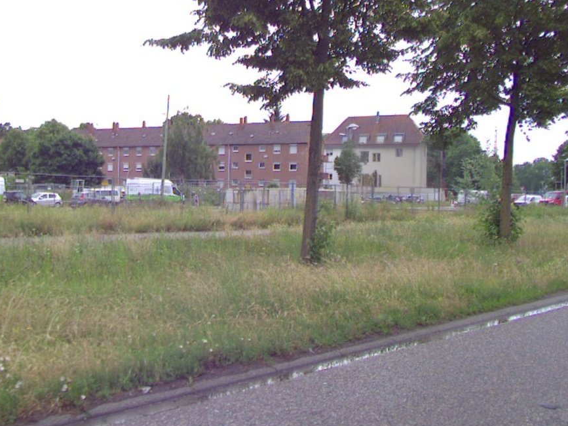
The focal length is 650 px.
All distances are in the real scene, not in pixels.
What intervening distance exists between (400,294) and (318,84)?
193 inches

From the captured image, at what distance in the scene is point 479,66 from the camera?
72.5ft

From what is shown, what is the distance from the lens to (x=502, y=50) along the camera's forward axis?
19.2 metres

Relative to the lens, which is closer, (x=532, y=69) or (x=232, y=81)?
(x=232, y=81)

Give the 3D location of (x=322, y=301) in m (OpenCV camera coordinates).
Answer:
(0.44, 1.06, 8.42)

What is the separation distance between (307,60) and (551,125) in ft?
47.2

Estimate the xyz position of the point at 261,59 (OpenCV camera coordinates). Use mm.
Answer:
(-457, -2798, 12444)

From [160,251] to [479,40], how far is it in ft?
33.5

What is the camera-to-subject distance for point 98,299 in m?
8.37

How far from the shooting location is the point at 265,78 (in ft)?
49.1

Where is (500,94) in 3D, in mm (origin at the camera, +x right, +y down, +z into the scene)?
(6486, -3516, 21716)

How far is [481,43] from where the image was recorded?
19641 millimetres

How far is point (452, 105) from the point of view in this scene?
22.4 metres

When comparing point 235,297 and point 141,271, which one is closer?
point 235,297

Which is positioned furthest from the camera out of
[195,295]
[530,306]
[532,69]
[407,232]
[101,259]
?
[407,232]

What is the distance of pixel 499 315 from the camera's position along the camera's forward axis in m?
9.52

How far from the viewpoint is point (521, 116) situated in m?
21.1

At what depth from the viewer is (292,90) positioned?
15380mm

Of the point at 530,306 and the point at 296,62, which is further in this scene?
the point at 296,62

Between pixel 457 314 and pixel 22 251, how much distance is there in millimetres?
7831

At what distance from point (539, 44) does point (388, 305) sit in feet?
46.1

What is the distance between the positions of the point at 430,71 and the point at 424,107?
1.07 metres

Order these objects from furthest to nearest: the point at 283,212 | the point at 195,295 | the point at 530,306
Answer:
the point at 283,212 > the point at 530,306 > the point at 195,295
